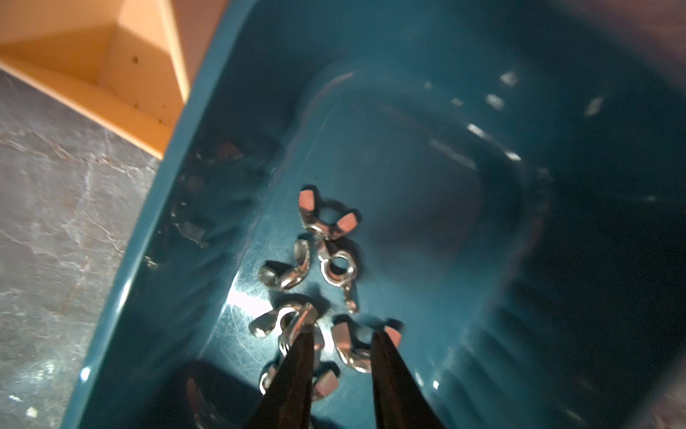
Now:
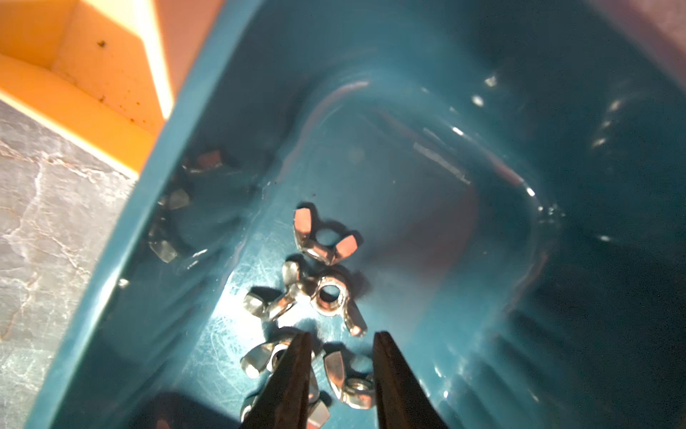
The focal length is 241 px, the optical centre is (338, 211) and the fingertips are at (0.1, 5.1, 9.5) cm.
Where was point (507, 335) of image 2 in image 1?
[507, 304]
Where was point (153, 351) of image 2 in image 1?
[176, 319]
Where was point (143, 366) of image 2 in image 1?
[167, 333]
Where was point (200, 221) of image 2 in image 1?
[215, 203]
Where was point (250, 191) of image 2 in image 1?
[258, 176]
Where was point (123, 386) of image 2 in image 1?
[151, 352]
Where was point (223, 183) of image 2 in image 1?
[234, 165]
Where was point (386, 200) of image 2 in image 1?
[383, 180]
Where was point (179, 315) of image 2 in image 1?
[200, 287]
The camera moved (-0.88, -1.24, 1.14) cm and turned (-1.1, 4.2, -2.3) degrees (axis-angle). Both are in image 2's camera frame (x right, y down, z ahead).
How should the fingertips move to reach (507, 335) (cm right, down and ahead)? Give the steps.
Same point in image 1: (507, 304)
Lens distortion: small
Corrected for the turn = (507, 304) rotated by (1.1, -4.2, 2.3) degrees = (477, 301)
Disparity in y = 301 − 335 = -34 px
Pixels from centre = 301 − 211 = 90 px
Depth = (focal length × move down − pixels from centre × move ahead) ÷ disparity = (241 × (-1.24) − 90 × 1.14) ÷ (-34) = (-298.84 − 102.6) ÷ (-34) = -401.44 ÷ (-34) = 11.8 cm
Right of the camera ≈ 8.3 cm
Down from the camera ≈ 5.7 cm
From the fingertips = (right, down, depth) − fingertips = (8.3, 5.7, 11.8) − (0.1, 5.1, 9.5) = (8.2, 0.6, 2.3) cm
Between the fingers? no
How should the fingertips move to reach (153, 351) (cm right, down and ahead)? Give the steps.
Same point in image 1: (176, 319)
Lens distortion: small
Corrected for the turn = (176, 319) rotated by (1.1, -4.2, 2.3) degrees = (146, 312)
Disparity in y = 312 − 351 = -39 px
Pixels from centre = 312 − 211 = 101 px
Depth = (focal length × move down − pixels from centre × move ahead) ÷ disparity = (241 × (-1.24) − 101 × 1.14) ÷ (-39) = (-298.84 − 115.14) ÷ (-39) = -413.98 ÷ (-39) = 10.6 cm
Right of the camera ≈ -8.2 cm
Down from the camera ≈ 5.8 cm
From the fingertips = (right, down, depth) − fingertips = (-8.2, 5.8, 10.6) − (0.1, 5.1, 9.5) = (-8.3, 0.7, 1.1) cm
Between the fingers? no
